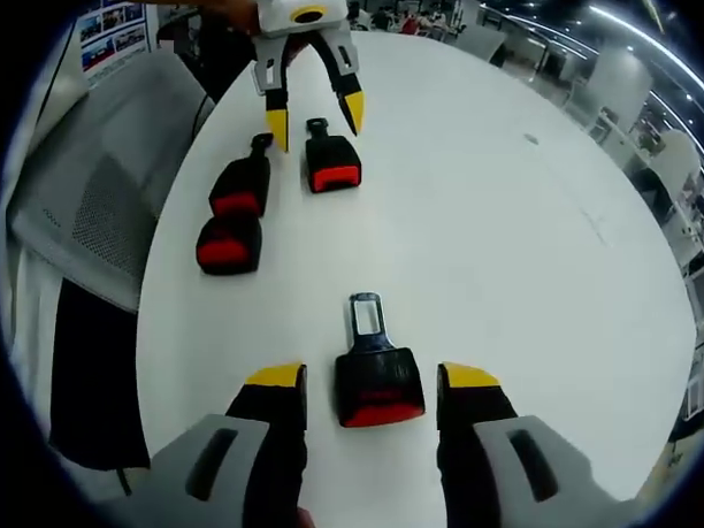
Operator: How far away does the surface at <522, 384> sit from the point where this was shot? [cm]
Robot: It's about 14.3 cm away.
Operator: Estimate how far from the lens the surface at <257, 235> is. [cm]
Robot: Somewhere near 18.1 cm.
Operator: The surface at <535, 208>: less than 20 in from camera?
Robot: yes
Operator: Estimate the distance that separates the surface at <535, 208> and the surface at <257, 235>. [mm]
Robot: 330 mm
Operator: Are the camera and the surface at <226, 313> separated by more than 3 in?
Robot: yes
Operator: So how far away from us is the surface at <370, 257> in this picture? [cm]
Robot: The camera is 20.1 cm from the surface at <370, 257>.
